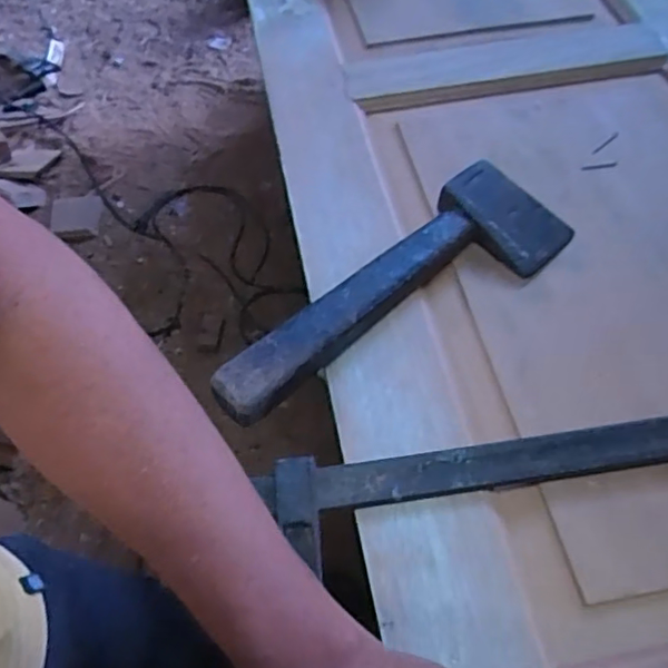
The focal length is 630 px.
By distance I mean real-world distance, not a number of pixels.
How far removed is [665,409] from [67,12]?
2.440 m

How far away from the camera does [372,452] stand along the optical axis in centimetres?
45.0

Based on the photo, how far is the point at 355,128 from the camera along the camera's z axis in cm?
67.5

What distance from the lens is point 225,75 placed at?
75.85 inches

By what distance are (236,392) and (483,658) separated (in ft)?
0.762

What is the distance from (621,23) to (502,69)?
0.574ft

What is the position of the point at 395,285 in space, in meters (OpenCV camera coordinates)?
(0.050, -0.039, 0.513)

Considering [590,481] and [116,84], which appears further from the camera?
[116,84]

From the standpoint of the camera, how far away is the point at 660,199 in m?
0.589

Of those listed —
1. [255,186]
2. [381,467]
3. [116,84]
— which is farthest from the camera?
[116,84]

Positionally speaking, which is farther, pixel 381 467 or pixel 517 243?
pixel 517 243

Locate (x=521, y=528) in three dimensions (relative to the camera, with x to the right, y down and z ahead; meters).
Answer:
(0.127, 0.132, 0.428)

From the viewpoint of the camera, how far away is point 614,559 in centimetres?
41.7

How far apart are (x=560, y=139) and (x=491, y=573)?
1.440 ft

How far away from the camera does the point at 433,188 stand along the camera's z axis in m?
0.629

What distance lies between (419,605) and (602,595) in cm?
11.9

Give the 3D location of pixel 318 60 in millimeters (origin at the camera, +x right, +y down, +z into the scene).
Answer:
(-17, -316, 729)

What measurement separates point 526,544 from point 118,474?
0.894 ft

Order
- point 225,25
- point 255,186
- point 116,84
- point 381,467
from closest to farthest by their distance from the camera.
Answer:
point 381,467
point 255,186
point 116,84
point 225,25

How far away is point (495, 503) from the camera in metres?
0.438

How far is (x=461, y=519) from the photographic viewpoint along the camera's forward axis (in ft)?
1.392

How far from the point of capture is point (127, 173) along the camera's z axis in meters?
1.745

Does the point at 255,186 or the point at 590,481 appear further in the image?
the point at 255,186
